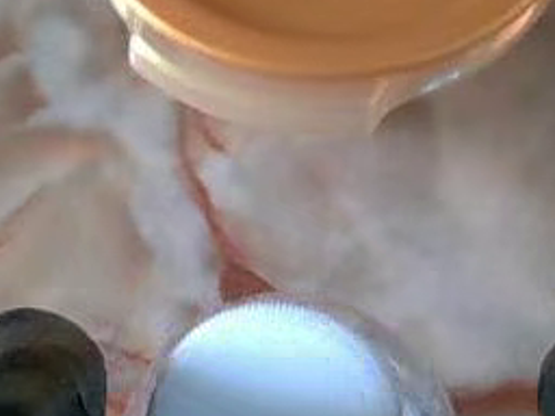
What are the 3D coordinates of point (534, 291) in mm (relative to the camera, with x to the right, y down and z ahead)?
(72, 23, 244)

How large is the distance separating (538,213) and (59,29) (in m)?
0.160

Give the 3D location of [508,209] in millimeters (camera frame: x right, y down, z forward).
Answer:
(66, 1, 254)

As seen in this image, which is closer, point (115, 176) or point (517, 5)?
point (517, 5)

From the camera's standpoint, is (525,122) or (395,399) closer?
(395,399)

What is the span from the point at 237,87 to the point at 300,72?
0.016 metres

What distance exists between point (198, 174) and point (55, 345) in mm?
171

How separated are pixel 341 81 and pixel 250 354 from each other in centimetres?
11.7

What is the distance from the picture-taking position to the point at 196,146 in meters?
0.269

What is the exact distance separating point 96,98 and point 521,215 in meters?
0.133

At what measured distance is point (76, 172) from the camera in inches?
10.56

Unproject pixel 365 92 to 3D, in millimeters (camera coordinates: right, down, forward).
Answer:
(20, -27, 211)

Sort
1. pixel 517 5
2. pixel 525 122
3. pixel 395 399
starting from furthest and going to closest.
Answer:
pixel 525 122
pixel 517 5
pixel 395 399

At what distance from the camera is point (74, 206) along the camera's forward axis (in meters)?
0.264

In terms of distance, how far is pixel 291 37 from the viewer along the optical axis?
8.41 inches

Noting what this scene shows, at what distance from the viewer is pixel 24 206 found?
10.43 inches

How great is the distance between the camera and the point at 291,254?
0.831ft

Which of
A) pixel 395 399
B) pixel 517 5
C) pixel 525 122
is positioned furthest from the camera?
pixel 525 122

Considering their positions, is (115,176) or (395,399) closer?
(395,399)

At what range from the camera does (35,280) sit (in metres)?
0.256

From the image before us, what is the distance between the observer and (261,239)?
256 millimetres

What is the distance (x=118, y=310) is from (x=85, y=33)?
9.4cm

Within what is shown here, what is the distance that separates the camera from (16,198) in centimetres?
26.7
